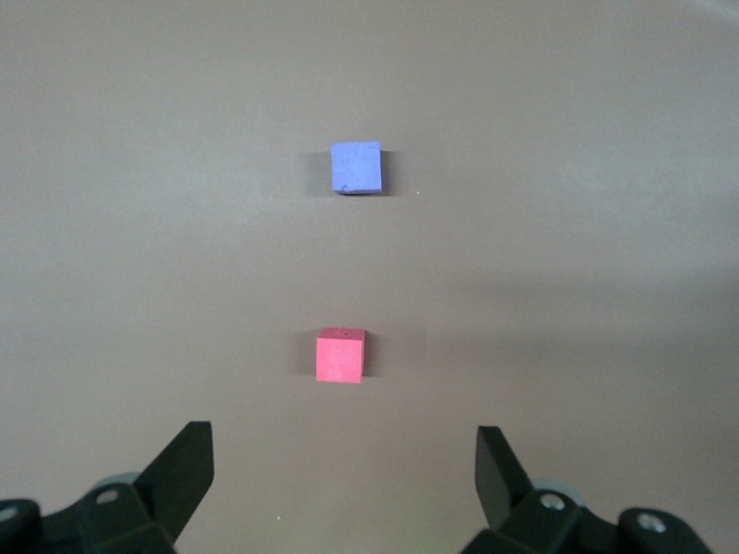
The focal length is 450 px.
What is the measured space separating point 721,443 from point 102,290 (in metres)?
0.929

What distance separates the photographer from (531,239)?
0.619 m

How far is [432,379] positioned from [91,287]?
1.684 ft

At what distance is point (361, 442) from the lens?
664 mm

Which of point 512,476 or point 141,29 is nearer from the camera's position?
point 512,476

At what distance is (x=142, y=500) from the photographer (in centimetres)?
11.1

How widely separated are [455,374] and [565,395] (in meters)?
0.162

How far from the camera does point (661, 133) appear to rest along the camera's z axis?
0.596 metres

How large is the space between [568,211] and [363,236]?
0.285 m

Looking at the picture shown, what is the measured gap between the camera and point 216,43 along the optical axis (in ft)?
1.965

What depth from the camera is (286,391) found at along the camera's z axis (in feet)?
2.159

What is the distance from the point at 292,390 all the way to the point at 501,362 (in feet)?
1.006

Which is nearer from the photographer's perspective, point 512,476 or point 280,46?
point 512,476

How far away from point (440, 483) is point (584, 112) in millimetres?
565

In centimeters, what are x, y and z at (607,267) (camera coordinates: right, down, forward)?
(32.7, -2.1, 62.0)

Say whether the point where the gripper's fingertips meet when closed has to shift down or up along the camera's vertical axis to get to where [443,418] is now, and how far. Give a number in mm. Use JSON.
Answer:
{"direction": "down", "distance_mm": 138}

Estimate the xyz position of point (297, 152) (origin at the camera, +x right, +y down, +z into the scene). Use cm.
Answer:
(-10.4, -17.7, 61.4)

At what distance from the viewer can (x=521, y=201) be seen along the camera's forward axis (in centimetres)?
61.3

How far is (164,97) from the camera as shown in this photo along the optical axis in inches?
24.02

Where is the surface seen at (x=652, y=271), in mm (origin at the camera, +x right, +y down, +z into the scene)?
(390, -14, 619)

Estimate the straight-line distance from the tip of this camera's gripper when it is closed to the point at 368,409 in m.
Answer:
0.509

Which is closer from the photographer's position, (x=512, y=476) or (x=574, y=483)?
(x=512, y=476)

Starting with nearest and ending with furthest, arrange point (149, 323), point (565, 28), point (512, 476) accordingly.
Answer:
point (512, 476), point (565, 28), point (149, 323)

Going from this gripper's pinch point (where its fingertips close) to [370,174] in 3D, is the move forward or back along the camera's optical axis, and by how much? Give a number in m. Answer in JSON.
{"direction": "forward", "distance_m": 0.395}

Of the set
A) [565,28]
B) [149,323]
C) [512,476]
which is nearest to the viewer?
[512,476]

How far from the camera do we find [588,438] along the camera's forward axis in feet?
2.141

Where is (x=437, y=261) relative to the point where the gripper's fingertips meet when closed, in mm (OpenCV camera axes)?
(100, -91, 463)
